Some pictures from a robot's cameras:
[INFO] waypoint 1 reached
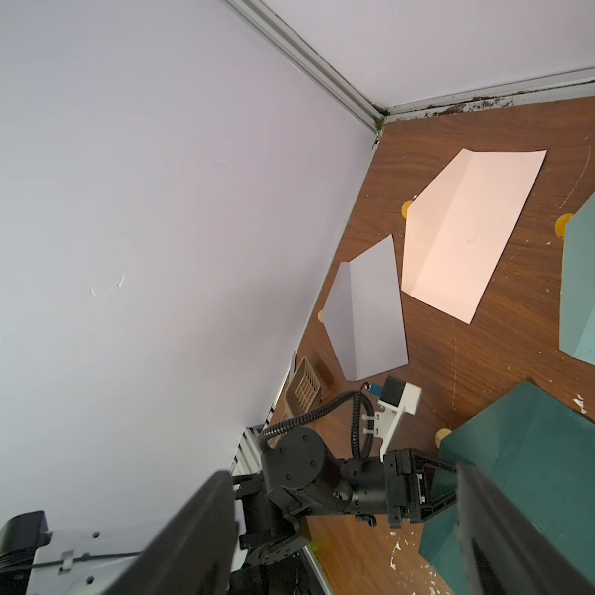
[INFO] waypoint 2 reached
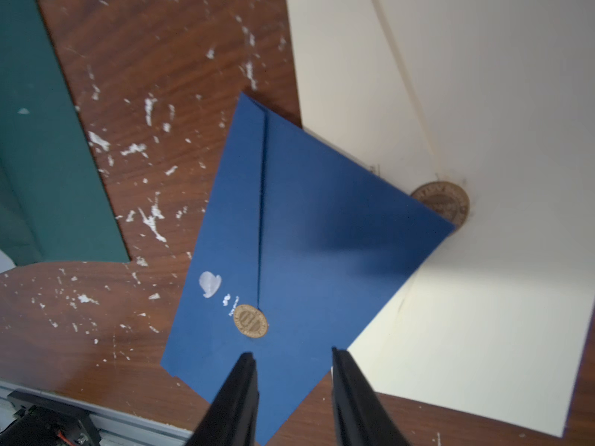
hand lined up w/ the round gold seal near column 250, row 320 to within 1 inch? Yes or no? No
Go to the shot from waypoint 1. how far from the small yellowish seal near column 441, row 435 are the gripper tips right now 15 inches
